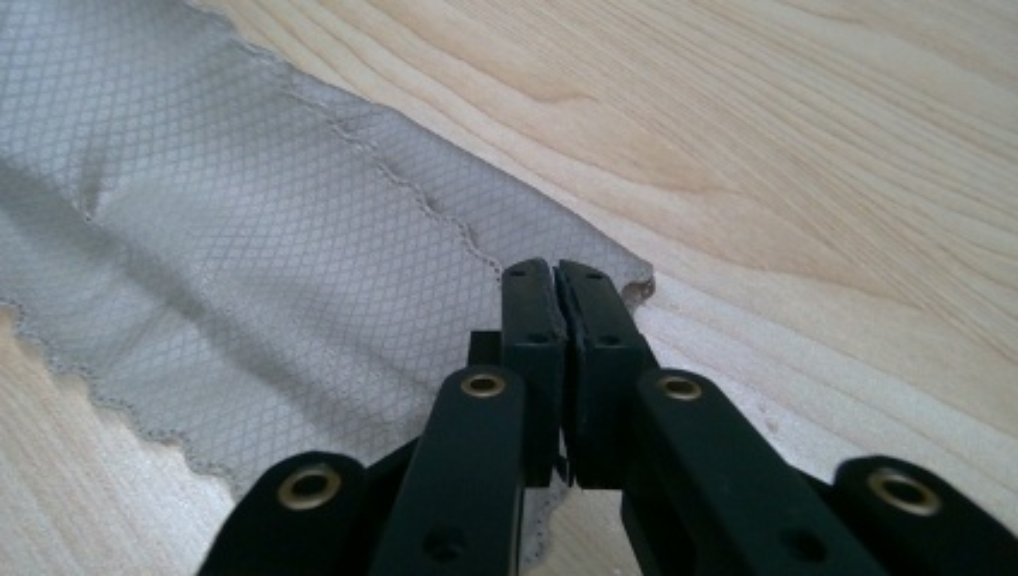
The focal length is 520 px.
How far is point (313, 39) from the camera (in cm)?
17.5
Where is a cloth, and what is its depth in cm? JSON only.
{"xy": [260, 243], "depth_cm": 12.1}
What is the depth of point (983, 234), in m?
0.148
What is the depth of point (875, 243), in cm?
14.6
